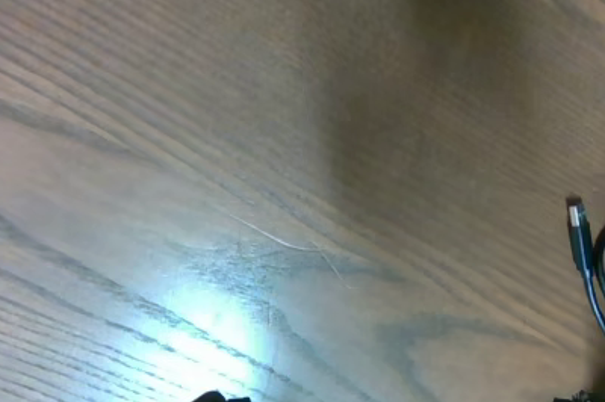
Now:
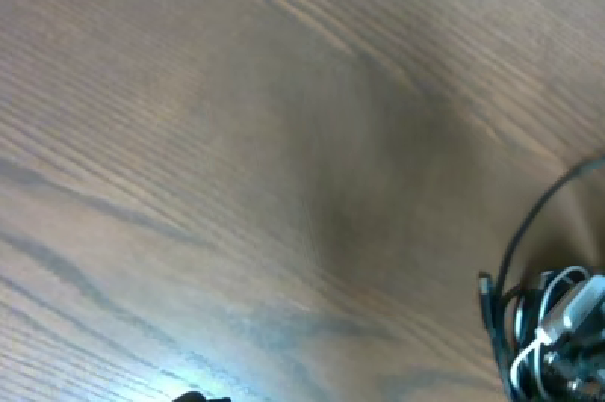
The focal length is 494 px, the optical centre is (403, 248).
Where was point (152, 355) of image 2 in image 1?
[92, 304]
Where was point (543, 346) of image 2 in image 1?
moved
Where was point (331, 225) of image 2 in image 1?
[317, 132]
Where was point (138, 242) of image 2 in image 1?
[56, 158]
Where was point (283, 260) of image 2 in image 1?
[253, 180]
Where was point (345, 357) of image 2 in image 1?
[338, 303]
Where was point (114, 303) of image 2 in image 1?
[35, 238]
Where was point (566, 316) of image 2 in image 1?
moved
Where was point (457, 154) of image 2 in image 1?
[492, 28]
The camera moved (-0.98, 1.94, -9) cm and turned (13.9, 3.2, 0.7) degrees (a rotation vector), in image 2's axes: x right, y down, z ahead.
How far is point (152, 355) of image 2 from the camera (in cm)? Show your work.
Match in image 1: (92, 304)
Lens distortion: small
Corrected for the turn = (92, 304) rotated by (-13.9, -3.2, -0.7) degrees = (32, 441)
Parallax in x = 32 - 152 = -120 px
Pixels from centre = 32 - 403 = -371 px
Depth = (focal length × move right - pixels from centre × move ahead) / parallax = (494 × (-0.98) - (-371) × (-9)) / (-120) = (-484.12 - 3339) / (-120) = -3823.12 / (-120) = 31.9 cm
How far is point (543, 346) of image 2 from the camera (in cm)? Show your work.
Match in image 1: it moved, so can't triangulate
Depth ≈ 27.0 cm
